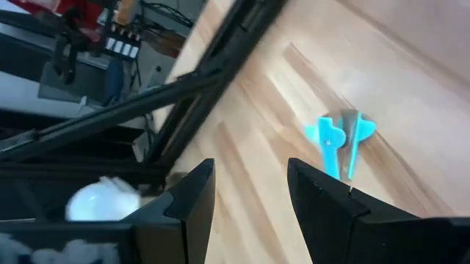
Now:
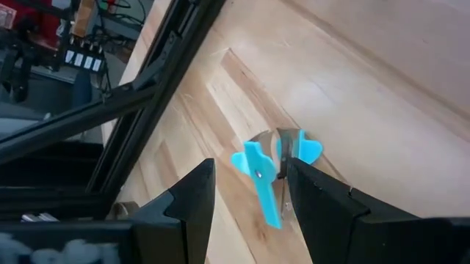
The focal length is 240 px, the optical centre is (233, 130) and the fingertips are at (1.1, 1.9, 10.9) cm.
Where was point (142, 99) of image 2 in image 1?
[204, 85]
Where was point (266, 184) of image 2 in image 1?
[333, 150]
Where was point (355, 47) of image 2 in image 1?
[409, 47]
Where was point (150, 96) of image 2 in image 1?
[213, 82]
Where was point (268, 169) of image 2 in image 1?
[337, 138]
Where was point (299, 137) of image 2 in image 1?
[357, 117]
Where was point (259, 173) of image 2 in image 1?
[328, 141]
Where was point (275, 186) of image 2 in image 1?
[339, 152]
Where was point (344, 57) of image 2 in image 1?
[398, 55]
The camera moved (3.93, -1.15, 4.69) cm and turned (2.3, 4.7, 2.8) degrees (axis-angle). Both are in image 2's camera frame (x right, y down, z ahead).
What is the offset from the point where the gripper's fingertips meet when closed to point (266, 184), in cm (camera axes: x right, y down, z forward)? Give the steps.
In image 1: (333, 150)
Lens distortion: small
With the camera's turn undone = (333, 150) rotated by (-2.3, -4.7, -2.8) degrees = (312, 155)
Shift in x = 312 - 266 = 46 px
Pixels from centre = 312 - 233 = 79 px
Depth = (focal length · move right - pixels from centre · move ahead) / shift = (240 · 3.93 - 79 · 4.69) / 46 = (943.2 - 370.51) / 46 = 572.69 / 46 = 12.4 cm
Right of the camera = (x - centre x) · depth / focal length = (266 - 233) · 12.4 / 240 = 1.7 cm
Down from the camera = (y - centre y) · depth / focal length = (184 - 130) · 12.4 / 240 = 2.8 cm
From the fingertips = (right, down, depth) - fingertips = (1.7, 2.8, 12.4) - (1.1, 1.9, 10.9) = (0.6, 0.9, 1.5) cm
Between the fingers? maybe
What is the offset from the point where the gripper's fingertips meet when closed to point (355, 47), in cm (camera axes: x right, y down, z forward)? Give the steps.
In image 1: (409, 47)
Lens distortion: small
With the camera's turn undone = (409, 47) rotated by (-2.3, -4.7, -2.8) degrees = (375, 54)
Shift in x = 375 - 355 = 20 px
Pixels from centre = 375 - 233 = 142 px
Depth = (focal length · move right - pixels from centre · move ahead) / shift = (240 · 3.93 - 142 · 4.69) / 20 = (943.2 - 665.98) / 20 = 277.22 / 20 = 13.9 cm
Right of the camera ≈ 7.2 cm
Down from the camera ≈ -4.9 cm
From the fingertips = (right, down, depth) - fingertips = (7.2, -4.9, 13.9) - (1.1, 1.9, 10.9) = (6.1, -6.8, 3.0) cm
Between the fingers? no
